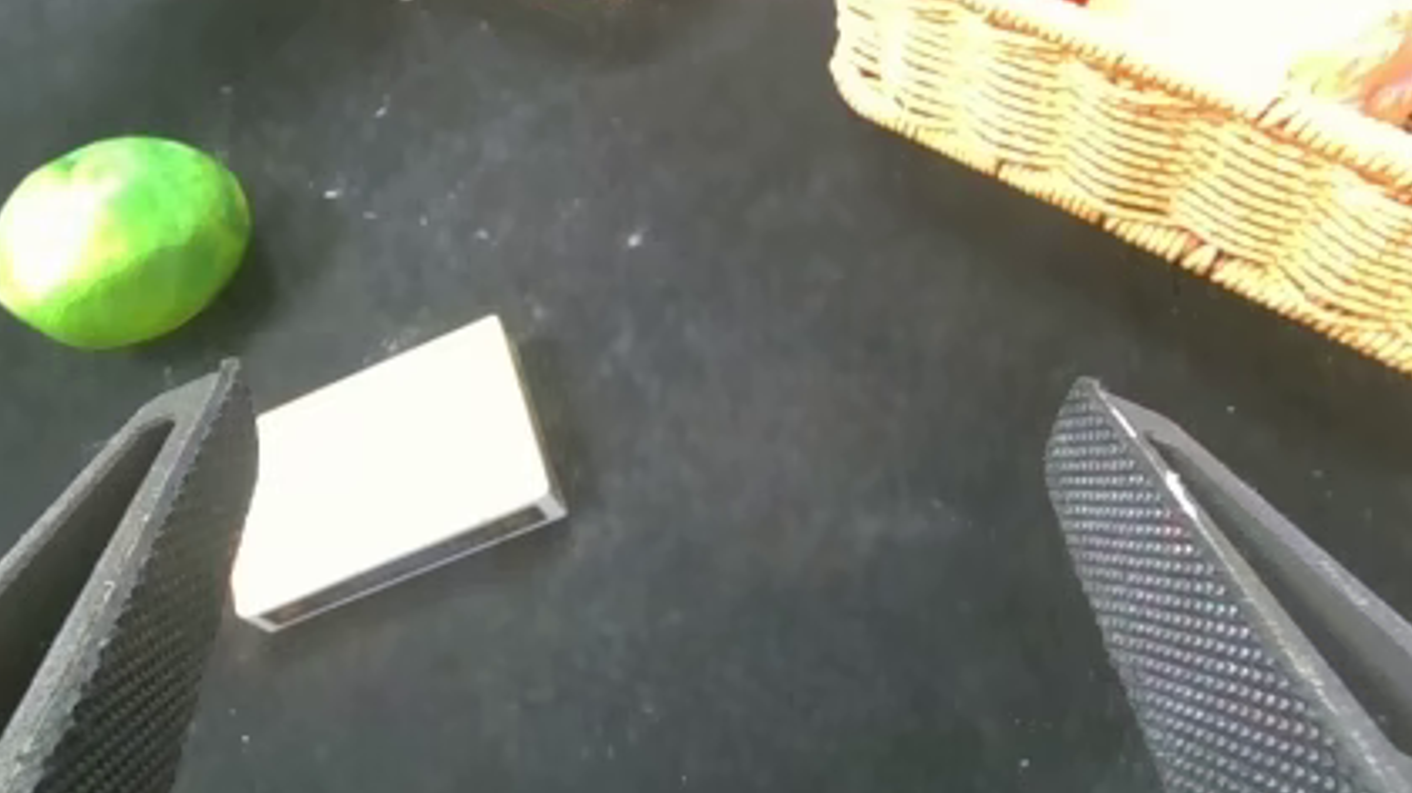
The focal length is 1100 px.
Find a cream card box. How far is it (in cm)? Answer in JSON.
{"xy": [395, 472], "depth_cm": 31.2}
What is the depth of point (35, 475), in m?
0.373
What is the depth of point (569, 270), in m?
0.344
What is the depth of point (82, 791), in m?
0.085
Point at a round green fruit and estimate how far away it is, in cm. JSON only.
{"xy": [119, 240], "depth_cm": 33.7}
